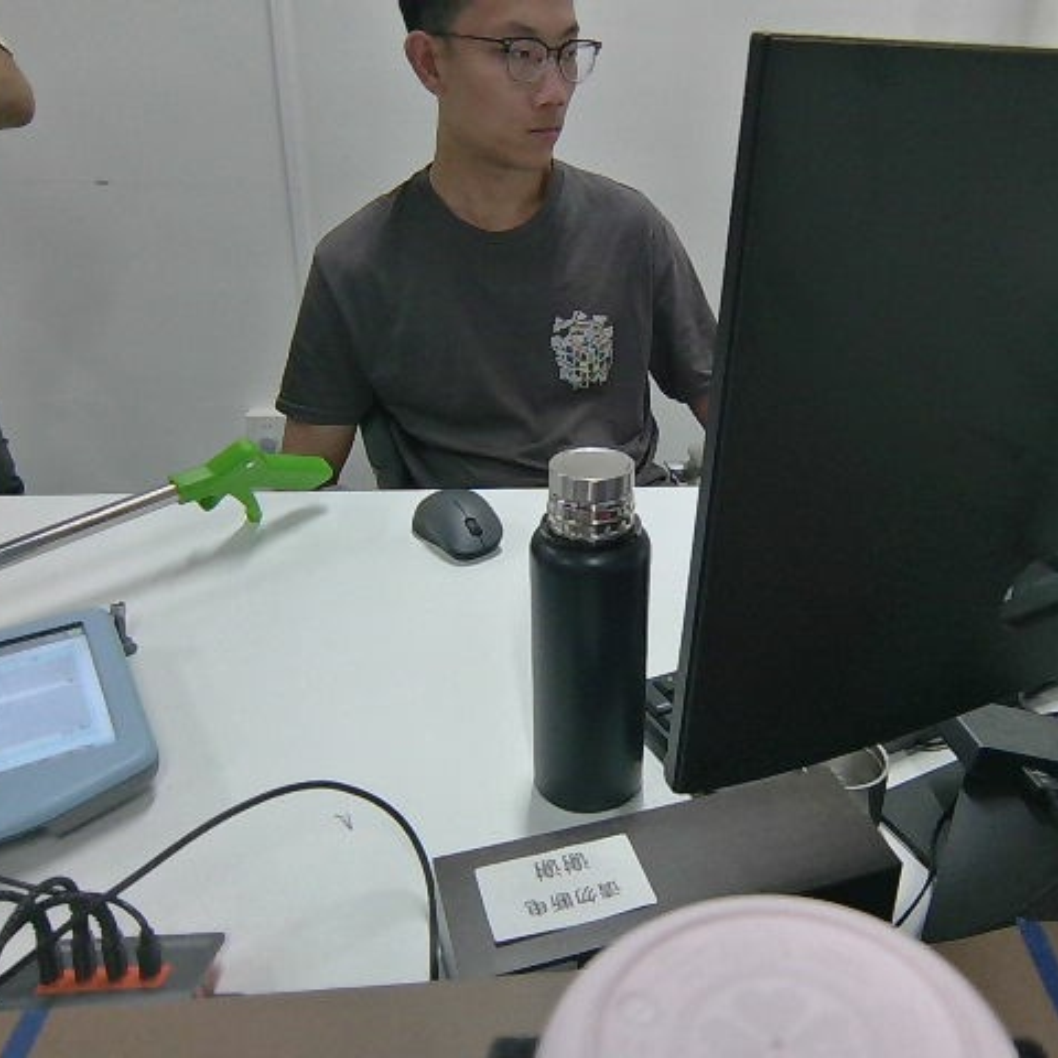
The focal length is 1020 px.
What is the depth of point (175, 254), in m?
2.045
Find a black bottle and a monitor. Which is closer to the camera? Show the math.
Black bottle: at (591, 549), depth ~ 56.9 cm
Monitor: at (1028, 274), depth ~ 40.4 cm
Depths: 40.4 < 56.9
Answer: monitor
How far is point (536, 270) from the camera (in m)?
1.243
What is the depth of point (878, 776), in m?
0.606
